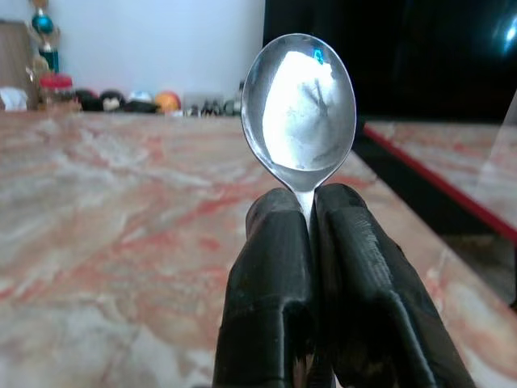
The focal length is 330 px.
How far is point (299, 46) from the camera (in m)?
0.119
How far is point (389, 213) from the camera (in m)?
0.437
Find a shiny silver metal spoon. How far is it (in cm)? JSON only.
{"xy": [300, 109], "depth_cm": 11.5}
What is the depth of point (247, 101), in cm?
11.6
